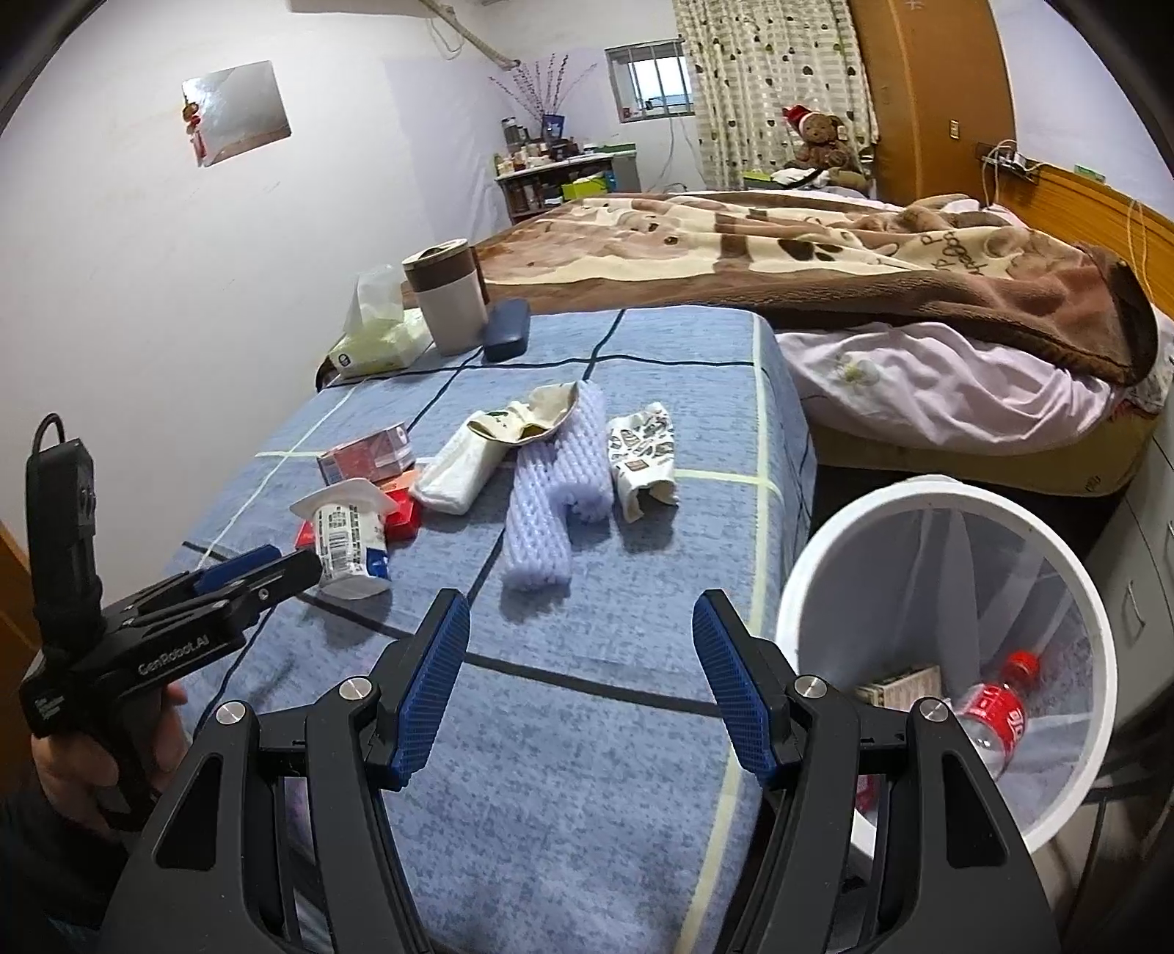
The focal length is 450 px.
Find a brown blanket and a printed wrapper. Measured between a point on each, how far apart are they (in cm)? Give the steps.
Brown blanket: pixel (807, 249), depth ≈ 75.9 cm
Printed wrapper: pixel (643, 453), depth ≈ 28.7 cm
Difference in the image plane ≈ 64.6 cm
Depth difference = 75.9 - 28.7 = 47.2 cm
Total distance = √(difference in the image plane² + depth difference²) = √(64.6² + 47.2²) = 80.0 cm
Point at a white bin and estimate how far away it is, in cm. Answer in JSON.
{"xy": [807, 578], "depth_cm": 21.4}
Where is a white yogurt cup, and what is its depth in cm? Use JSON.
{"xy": [346, 544], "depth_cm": 24.6}
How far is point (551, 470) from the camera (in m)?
0.294
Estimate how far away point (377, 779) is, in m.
0.061
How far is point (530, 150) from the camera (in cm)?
216.8
